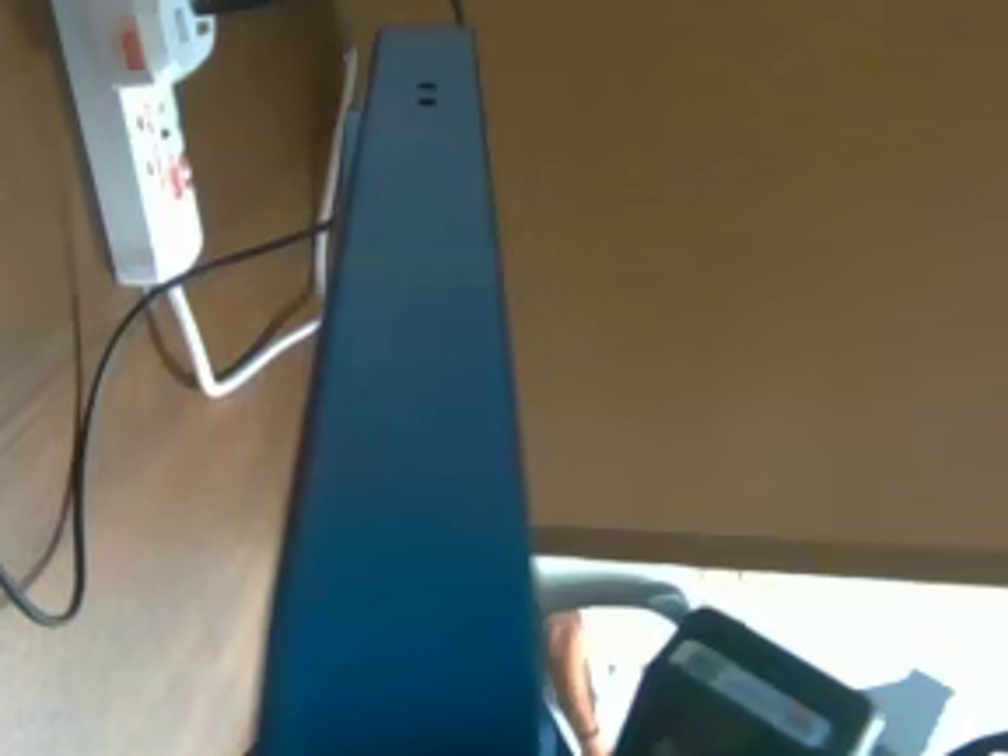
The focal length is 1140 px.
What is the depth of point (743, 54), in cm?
83.9
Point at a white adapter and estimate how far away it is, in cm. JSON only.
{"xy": [138, 33], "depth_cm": 50.5}
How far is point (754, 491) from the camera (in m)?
0.984
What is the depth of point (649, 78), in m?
0.862
